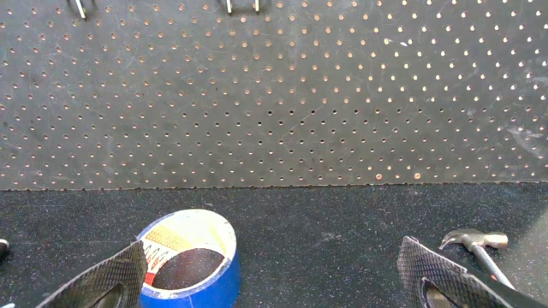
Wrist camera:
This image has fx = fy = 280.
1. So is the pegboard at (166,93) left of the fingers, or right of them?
Left.
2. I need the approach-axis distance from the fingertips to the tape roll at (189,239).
13.9 cm.
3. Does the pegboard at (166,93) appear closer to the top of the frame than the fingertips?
Yes.
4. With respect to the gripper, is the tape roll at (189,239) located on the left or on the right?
Left.
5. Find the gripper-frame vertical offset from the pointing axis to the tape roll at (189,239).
13.8 cm down.
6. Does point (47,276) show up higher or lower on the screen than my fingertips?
Lower.
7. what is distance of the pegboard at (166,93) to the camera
33.2 cm.
